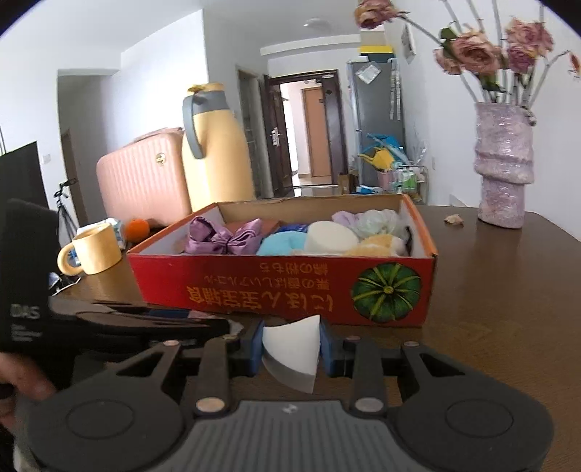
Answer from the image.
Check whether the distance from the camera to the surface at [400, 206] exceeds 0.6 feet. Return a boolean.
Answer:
True
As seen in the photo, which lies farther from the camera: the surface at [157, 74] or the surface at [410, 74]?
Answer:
The surface at [157, 74].
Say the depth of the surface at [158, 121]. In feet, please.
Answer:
About 8.3 feet.
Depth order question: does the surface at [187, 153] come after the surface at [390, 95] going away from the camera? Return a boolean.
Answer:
False
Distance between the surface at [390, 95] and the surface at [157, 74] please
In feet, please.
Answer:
About 8.6 feet.
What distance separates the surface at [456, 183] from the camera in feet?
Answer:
About 3.9 feet.
